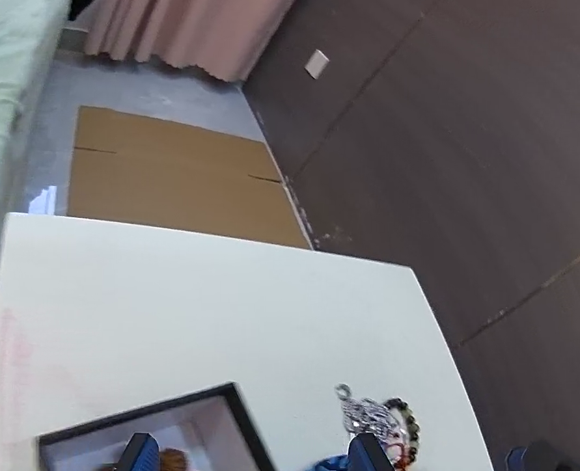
which one is more distant point (250,117) or point (487,123) Answer: point (250,117)
In terms of distance from the camera, does point (446,93) exceed point (270,339)? Answer: yes
For this image, determine the depth of point (480,281). Answer: 76.3 cm
Let me check the distance from point (487,123) to point (399,8). Answer: 51.2 cm
Find the depth of point (399,8). Answer: 104.6 cm
What's the z-distance of point (86,88) from the camera? Answer: 122.0 cm
